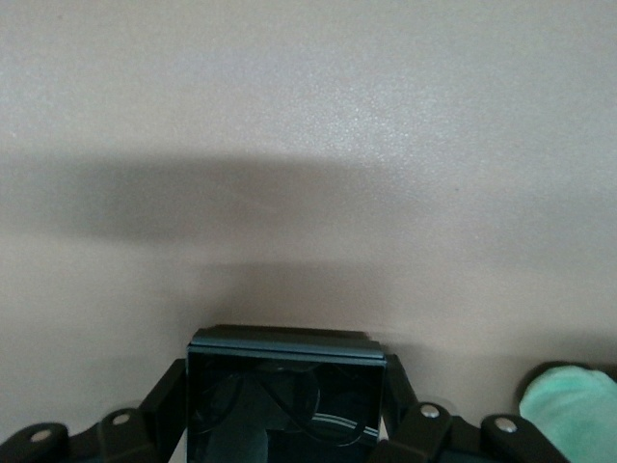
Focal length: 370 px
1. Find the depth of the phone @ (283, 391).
0.134 m, roughly.
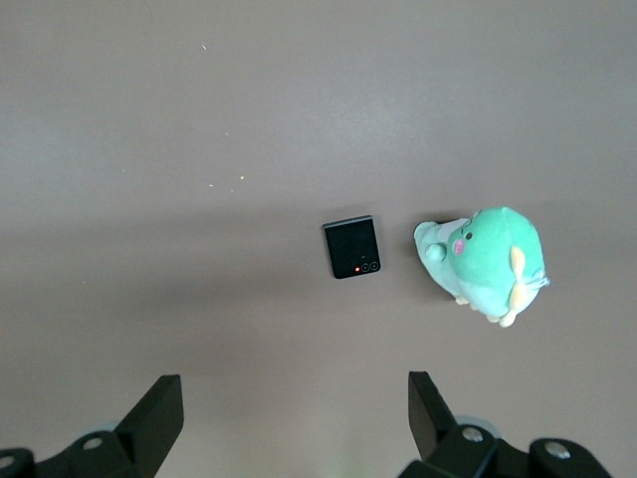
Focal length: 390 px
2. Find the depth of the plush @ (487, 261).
0.393 m, roughly.
